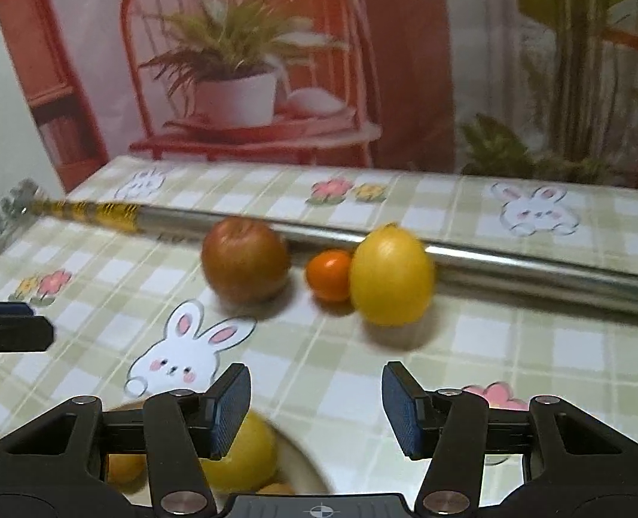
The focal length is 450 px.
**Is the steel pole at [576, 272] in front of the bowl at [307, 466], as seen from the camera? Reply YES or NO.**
NO

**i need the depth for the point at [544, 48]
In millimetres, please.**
493 millimetres

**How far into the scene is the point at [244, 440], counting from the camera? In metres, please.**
0.203 metres

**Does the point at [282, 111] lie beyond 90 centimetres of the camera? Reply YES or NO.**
NO

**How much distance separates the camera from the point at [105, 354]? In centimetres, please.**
32.7 centimetres

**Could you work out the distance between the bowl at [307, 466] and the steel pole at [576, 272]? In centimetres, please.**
21.3 centimetres

